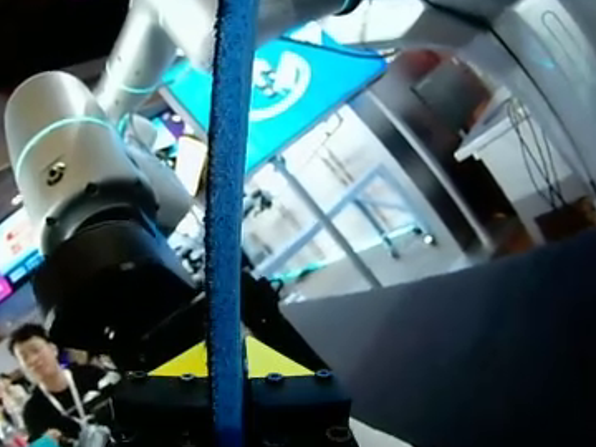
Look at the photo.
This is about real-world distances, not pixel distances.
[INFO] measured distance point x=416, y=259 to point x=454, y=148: 1.0 m.
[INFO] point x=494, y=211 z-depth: 2.0 m.
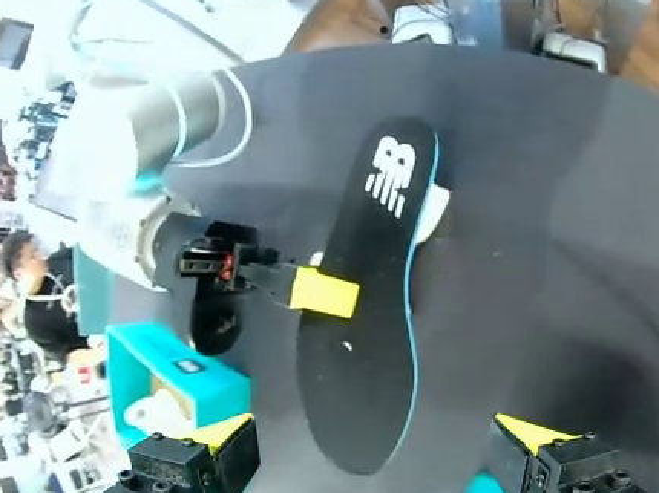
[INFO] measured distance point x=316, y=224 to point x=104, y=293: 0.9 m.
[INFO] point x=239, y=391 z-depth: 0.5 m.
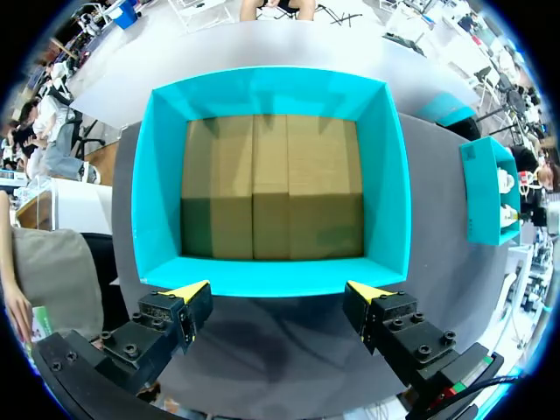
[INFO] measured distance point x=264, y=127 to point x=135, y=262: 0.4 m.
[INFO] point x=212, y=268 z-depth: 0.3 m.
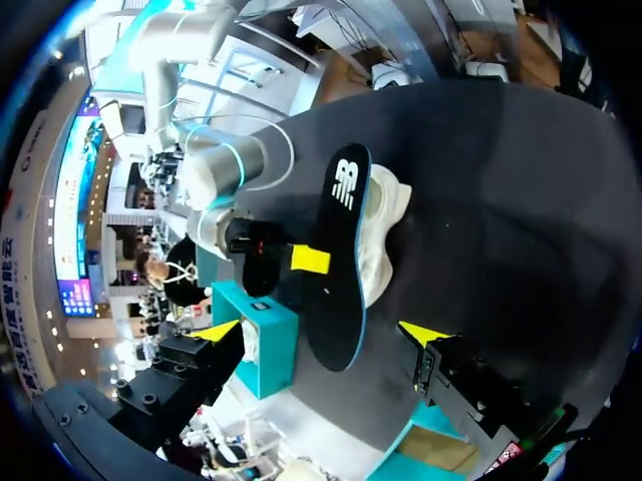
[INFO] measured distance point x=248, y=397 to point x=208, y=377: 1.3 m.
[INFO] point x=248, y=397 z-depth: 1.0 m.
